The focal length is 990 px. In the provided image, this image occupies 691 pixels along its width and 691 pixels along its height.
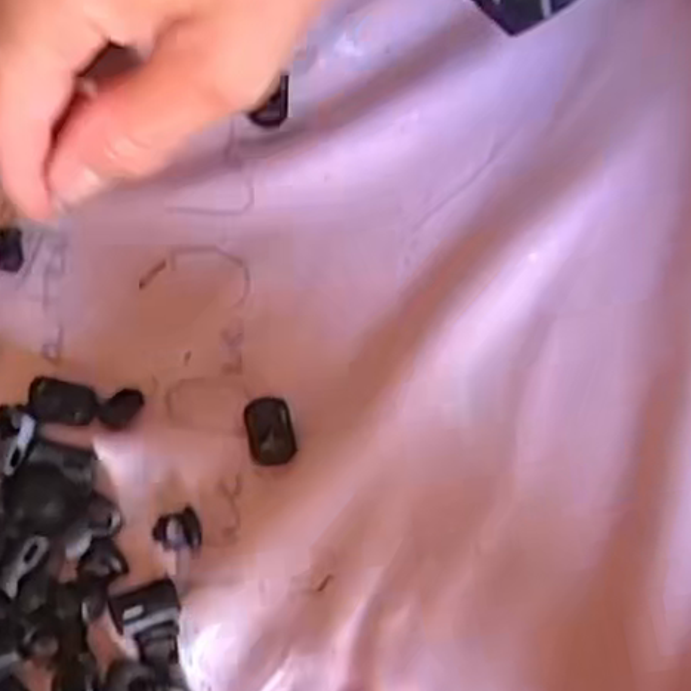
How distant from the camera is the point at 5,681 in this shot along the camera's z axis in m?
0.28

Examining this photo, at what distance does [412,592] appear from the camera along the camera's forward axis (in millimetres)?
298

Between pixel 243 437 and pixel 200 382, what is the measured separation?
0.074ft

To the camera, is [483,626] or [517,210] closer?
[483,626]

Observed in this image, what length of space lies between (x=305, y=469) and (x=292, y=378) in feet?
0.10

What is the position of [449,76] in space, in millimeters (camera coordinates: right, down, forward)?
(35, -92, 345)

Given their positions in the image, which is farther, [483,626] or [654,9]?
[654,9]

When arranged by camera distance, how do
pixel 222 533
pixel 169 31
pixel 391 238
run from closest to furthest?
pixel 169 31, pixel 222 533, pixel 391 238

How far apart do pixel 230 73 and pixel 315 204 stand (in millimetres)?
101

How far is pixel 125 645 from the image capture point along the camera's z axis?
0.29 metres

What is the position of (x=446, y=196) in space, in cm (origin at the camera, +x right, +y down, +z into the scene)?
(3.4, -5.0, 33.8)

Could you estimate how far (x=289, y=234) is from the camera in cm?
33.4

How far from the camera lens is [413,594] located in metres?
0.30

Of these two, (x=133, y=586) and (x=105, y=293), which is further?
(x=105, y=293)

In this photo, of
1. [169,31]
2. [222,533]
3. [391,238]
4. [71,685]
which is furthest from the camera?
[391,238]

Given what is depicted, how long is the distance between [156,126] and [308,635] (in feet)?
0.50

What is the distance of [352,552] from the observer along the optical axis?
30.1cm

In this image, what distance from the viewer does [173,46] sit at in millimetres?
233

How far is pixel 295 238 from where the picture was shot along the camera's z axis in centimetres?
33.4

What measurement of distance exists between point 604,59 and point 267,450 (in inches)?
7.17

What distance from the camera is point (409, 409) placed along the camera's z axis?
31.0 cm

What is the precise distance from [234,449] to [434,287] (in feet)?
0.27

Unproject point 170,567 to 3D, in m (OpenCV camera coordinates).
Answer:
(-0.053, 0.067, 0.296)
